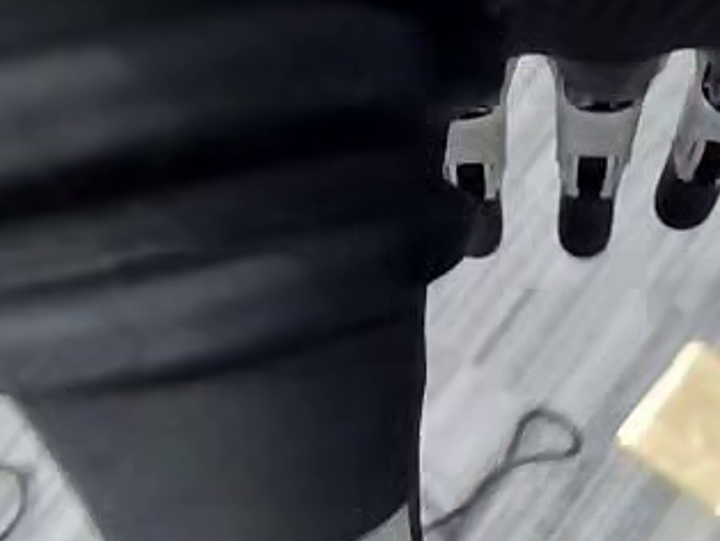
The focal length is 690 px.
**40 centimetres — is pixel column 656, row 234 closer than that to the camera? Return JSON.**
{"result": false}

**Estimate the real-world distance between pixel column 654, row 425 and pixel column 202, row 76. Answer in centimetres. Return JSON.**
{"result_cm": 56.2}

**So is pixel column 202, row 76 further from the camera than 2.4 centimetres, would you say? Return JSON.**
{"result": true}

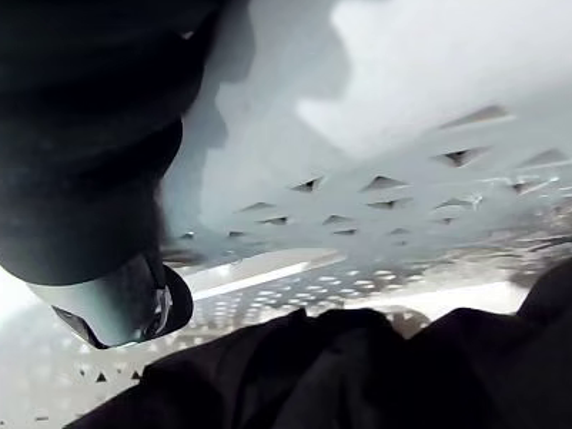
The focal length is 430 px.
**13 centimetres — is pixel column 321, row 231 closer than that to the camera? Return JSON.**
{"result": true}

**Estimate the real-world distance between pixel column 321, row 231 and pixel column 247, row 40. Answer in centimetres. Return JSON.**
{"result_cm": 4.7}

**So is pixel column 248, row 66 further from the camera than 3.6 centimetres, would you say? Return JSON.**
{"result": true}

